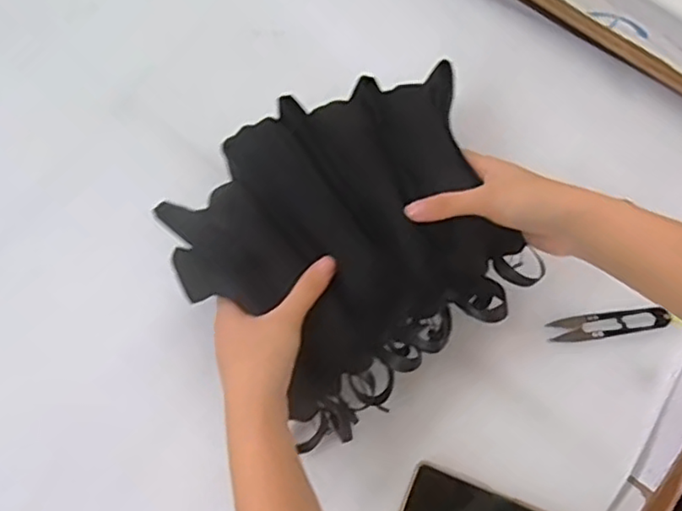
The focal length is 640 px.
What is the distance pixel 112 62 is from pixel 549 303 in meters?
0.49

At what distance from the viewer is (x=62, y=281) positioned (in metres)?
0.60

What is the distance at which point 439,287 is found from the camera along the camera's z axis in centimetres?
47.2

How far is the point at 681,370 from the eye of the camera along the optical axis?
0.55 metres

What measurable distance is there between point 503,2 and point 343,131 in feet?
0.90

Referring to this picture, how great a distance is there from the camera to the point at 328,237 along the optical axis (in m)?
0.46

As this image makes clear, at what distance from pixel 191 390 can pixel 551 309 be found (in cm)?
34.1

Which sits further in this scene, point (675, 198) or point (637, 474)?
point (675, 198)

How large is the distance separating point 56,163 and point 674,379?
0.60 m

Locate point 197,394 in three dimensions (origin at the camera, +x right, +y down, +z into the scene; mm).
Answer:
(-137, 133, 603)

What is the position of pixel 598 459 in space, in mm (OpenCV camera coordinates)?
(213, 169, 537)

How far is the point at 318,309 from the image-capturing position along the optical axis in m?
0.47

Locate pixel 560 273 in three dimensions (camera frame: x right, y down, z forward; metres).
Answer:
(0.194, 0.016, 0.570)

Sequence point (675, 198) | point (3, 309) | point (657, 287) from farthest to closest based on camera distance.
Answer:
point (675, 198)
point (3, 309)
point (657, 287)

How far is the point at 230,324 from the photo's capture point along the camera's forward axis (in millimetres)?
451

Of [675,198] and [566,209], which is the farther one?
[675,198]

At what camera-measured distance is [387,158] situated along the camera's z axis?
49.2 centimetres

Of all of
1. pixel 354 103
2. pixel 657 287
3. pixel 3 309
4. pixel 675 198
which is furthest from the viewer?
pixel 675 198

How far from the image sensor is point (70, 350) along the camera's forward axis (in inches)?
23.02

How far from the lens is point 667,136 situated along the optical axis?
62.7 centimetres

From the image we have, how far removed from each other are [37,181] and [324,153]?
1.039ft

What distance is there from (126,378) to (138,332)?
0.04 m

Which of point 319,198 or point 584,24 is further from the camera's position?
point 584,24
